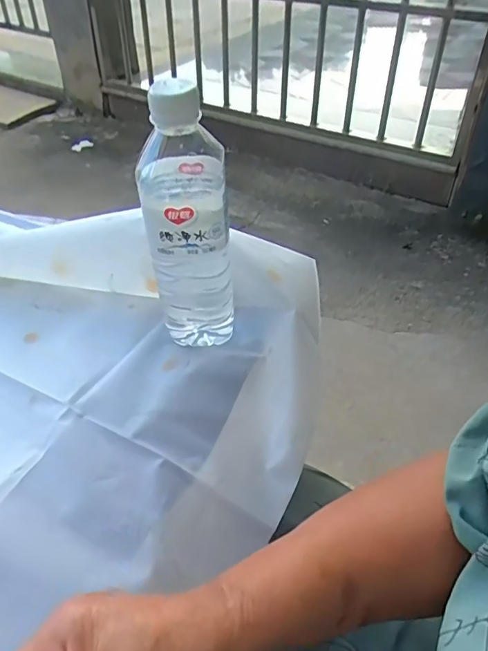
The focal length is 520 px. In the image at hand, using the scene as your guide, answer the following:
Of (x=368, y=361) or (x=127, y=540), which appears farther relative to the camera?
(x=368, y=361)

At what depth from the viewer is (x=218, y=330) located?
45.4 centimetres

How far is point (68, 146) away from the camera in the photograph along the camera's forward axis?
6.614 ft

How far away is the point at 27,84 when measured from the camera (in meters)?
2.320

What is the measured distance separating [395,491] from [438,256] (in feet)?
4.095

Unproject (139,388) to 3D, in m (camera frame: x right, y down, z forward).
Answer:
(-0.083, 0.050, 0.414)

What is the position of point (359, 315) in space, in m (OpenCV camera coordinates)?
(0.280, -0.024, 1.255)

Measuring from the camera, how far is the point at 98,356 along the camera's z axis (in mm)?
443

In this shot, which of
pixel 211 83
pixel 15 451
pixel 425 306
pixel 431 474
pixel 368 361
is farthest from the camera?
pixel 211 83

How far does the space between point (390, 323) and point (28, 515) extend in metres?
1.038

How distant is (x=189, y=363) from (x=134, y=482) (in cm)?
11.2

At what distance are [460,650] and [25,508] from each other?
27.0 cm

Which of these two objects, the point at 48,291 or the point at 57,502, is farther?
the point at 48,291

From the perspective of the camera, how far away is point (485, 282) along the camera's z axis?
1.331 meters

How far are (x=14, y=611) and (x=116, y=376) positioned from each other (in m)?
0.175

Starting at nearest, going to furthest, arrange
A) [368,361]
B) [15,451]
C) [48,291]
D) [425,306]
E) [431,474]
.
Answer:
[431,474], [15,451], [48,291], [368,361], [425,306]

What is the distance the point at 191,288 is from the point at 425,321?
968 mm

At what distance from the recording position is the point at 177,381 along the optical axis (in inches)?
16.60

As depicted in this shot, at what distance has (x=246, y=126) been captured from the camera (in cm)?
181.8

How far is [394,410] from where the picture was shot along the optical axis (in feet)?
3.352

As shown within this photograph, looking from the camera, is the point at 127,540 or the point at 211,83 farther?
the point at 211,83

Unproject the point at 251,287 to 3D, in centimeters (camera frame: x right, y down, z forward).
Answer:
(0.6, -3.2, 43.6)

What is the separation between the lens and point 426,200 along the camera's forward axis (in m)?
1.607
